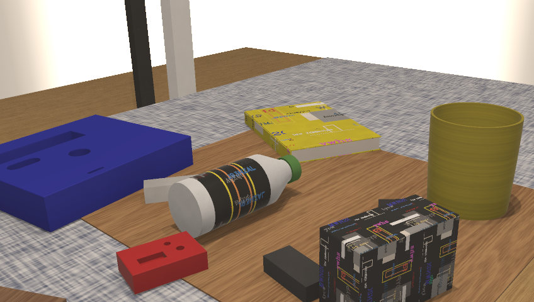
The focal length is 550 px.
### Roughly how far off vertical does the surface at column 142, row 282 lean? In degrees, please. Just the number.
0

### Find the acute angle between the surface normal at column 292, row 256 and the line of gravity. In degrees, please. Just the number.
0

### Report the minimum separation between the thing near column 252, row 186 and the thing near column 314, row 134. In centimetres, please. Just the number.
6.7

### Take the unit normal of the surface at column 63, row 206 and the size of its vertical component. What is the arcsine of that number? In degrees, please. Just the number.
0

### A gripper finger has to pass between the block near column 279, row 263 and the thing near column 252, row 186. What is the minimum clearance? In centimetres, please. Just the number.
7.0

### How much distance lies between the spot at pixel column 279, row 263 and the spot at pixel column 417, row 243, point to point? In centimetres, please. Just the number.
11.5

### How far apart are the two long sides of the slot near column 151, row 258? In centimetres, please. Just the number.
1.0

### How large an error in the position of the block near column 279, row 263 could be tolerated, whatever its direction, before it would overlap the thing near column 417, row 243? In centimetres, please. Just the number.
0.4

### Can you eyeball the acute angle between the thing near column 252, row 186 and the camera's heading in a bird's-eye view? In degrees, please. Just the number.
48

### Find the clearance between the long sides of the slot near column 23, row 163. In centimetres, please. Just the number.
1.8

